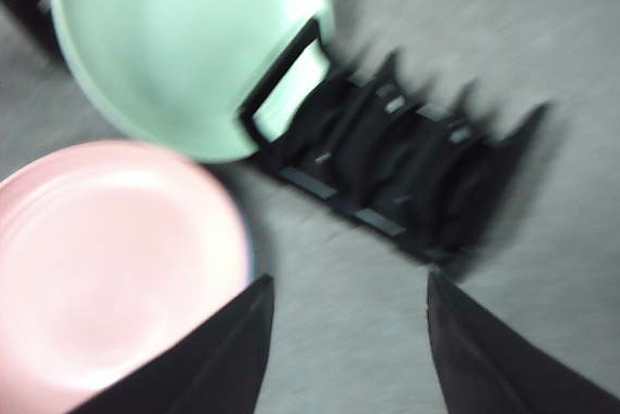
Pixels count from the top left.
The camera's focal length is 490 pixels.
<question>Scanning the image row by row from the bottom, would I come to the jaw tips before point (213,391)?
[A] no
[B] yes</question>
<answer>A</answer>
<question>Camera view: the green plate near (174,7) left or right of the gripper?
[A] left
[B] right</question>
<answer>A</answer>
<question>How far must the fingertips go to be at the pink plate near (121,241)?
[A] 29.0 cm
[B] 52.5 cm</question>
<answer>A</answer>
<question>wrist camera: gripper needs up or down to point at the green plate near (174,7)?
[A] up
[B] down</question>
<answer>A</answer>
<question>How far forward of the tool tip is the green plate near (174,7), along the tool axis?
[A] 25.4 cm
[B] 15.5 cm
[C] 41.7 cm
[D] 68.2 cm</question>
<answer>A</answer>
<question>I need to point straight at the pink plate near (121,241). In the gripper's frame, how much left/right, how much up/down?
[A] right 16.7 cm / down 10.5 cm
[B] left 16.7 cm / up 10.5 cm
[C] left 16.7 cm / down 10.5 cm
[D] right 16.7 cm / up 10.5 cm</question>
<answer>C</answer>
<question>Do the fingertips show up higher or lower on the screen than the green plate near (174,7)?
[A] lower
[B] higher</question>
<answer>A</answer>
